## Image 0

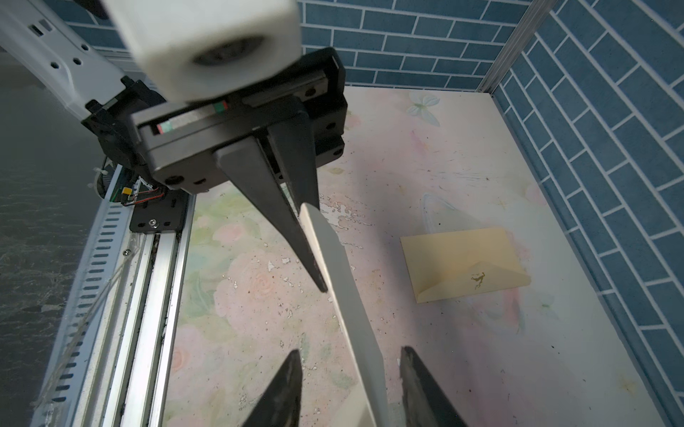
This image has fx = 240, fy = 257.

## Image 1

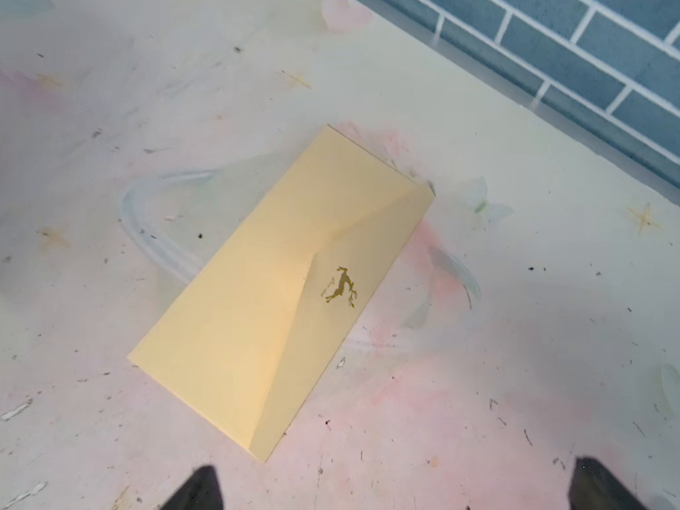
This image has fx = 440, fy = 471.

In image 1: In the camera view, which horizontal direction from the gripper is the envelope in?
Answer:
left
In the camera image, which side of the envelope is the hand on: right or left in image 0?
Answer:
left
